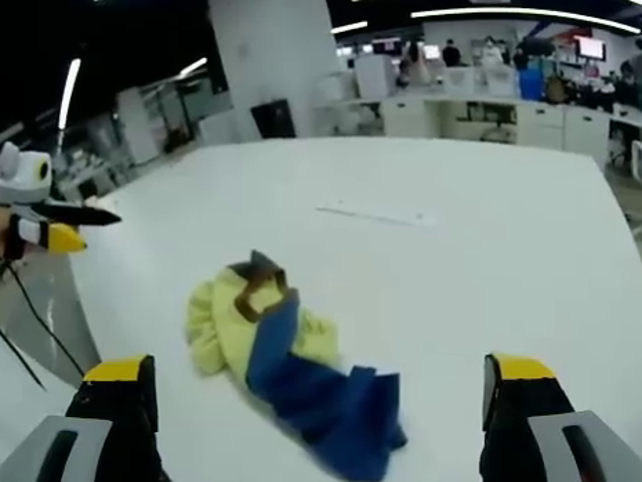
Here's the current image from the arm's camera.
Estimate how far from the lens the garment near [289, 361] is.
Answer:
Around 10.9in
Estimate how far from the lens the table near [530, 243] is.
Answer:
Around 16.5in
Estimate how far from the lens the pale strip near [378, 214] is.
Answer:
Around 24.0in
